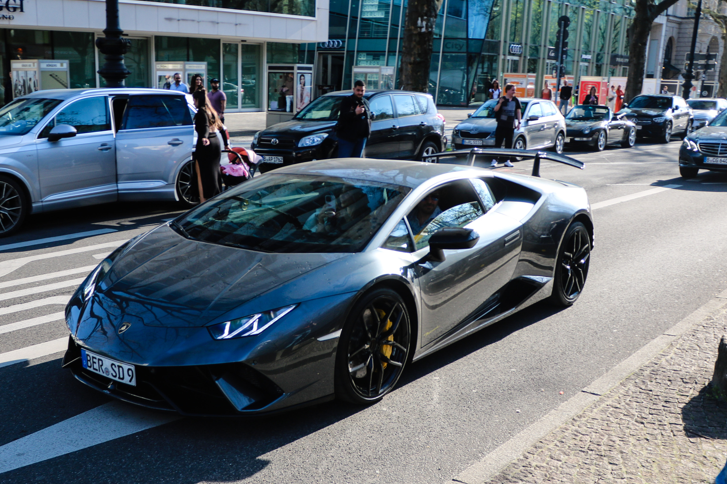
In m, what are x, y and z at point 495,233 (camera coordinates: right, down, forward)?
(0.93, -0.06, 5.76)

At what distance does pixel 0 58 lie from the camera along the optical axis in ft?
88.7

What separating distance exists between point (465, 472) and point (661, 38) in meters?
78.1

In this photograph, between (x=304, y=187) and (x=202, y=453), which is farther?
(x=304, y=187)

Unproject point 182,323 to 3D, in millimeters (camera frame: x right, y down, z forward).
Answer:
(-937, 421, 4053)

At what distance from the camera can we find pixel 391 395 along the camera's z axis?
4.86m

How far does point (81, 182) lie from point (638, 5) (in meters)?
32.6

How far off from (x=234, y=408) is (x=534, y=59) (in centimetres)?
5188

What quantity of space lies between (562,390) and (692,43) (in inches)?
1692

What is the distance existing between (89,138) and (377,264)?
22.6 ft

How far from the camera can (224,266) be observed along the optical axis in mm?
4573

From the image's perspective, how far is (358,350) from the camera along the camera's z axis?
4.49m

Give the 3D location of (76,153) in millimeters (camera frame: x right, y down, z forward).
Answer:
(-3689, -1143, 10067)

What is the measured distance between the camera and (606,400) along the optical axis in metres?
4.74

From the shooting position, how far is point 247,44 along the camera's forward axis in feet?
117

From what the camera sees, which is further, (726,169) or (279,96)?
(279,96)

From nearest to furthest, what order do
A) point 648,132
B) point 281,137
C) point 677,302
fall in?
point 677,302, point 281,137, point 648,132

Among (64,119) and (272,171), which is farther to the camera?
(64,119)

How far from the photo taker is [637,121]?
1151 inches

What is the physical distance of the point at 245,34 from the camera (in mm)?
33948

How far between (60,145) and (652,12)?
107ft

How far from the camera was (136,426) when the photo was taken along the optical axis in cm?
419

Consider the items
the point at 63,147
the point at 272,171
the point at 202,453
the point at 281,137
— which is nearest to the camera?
the point at 202,453
